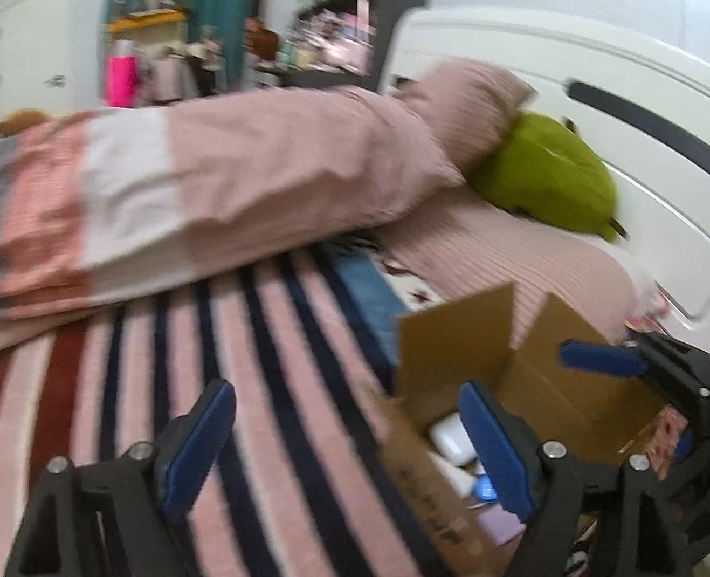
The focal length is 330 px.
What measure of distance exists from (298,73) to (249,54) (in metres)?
1.478

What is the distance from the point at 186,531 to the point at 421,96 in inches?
27.17

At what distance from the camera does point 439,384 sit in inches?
10.38

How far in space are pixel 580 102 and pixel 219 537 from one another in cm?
98.6

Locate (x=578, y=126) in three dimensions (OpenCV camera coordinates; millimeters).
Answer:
(525, -380, 575)

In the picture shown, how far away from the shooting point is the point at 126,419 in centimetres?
28.0

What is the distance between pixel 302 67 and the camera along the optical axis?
122.3cm

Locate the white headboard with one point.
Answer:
[646, 106]

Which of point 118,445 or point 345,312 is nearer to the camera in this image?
point 118,445

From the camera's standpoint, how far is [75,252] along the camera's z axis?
339mm

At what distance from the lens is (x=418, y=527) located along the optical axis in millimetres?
242

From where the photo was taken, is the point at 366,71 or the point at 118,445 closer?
the point at 118,445

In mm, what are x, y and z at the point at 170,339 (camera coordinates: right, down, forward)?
(-243, 68, 385)

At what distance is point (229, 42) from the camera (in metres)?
1.892

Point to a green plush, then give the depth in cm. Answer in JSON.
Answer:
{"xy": [549, 181], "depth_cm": 51.2}

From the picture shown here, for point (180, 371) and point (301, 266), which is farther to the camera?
point (301, 266)

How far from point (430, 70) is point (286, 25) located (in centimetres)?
247.5

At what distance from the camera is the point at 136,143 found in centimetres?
41.0

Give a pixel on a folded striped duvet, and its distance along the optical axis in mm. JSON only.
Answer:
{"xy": [199, 198], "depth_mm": 412}

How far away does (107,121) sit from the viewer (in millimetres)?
419
